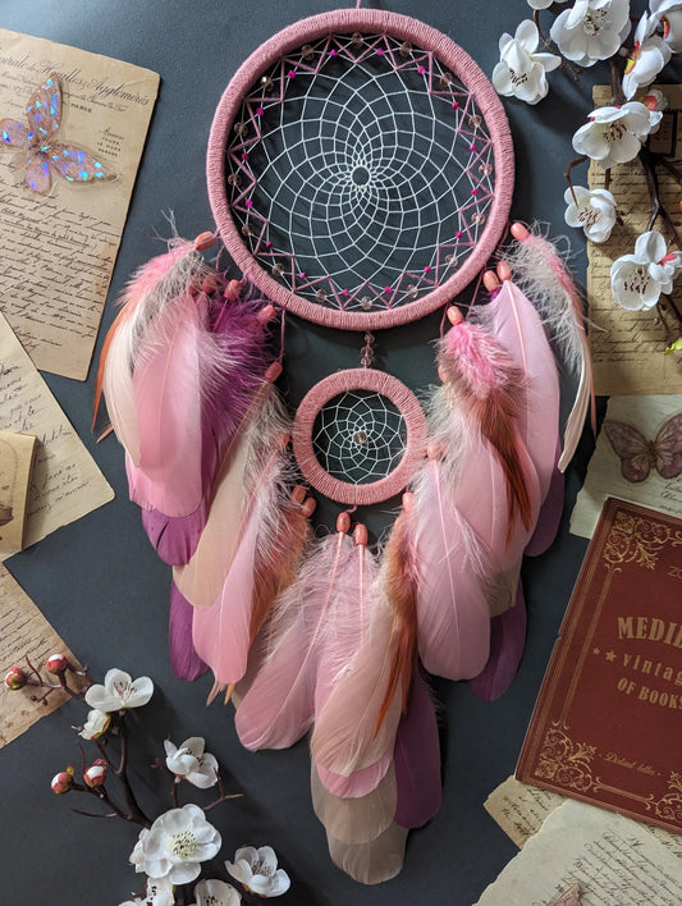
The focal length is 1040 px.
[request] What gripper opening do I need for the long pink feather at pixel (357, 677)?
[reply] 51 millimetres.
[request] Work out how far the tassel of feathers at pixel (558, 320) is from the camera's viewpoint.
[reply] 641 millimetres.
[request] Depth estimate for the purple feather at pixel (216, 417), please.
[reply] 650 millimetres.
